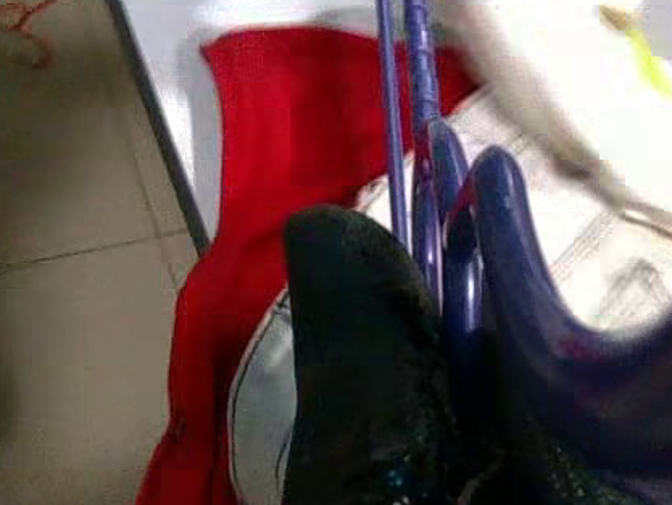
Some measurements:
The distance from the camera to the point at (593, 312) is 0.28 m.
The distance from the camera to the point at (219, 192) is 0.29 m.
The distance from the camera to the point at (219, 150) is 0.30 m.
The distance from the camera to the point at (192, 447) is 0.25 m.
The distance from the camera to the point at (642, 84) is 0.31 m.
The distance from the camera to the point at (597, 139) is 0.27 m.
